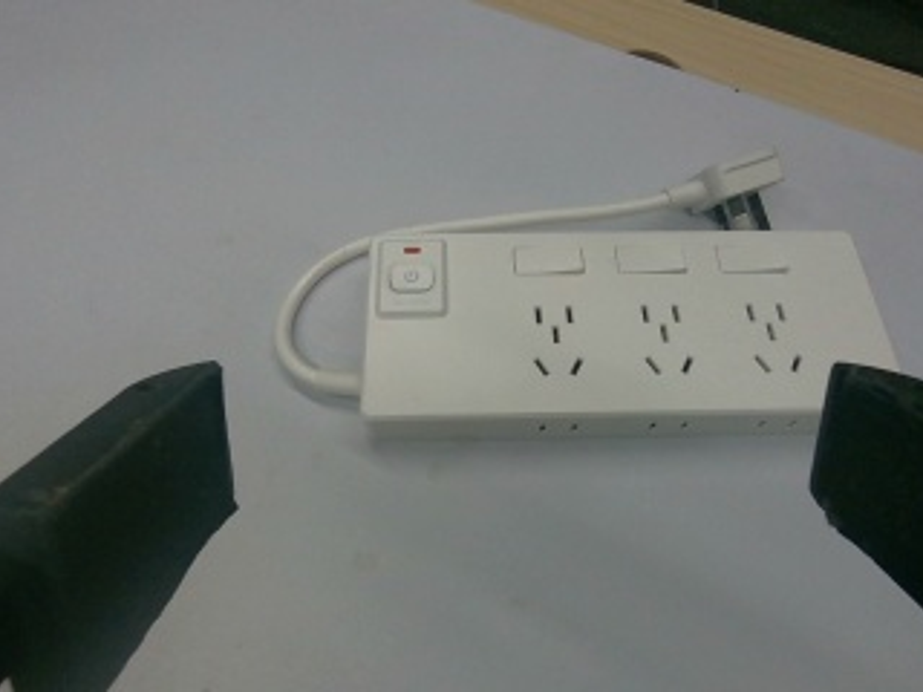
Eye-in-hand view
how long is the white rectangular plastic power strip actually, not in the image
roughly 20.9 cm
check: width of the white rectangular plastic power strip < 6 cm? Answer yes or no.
no
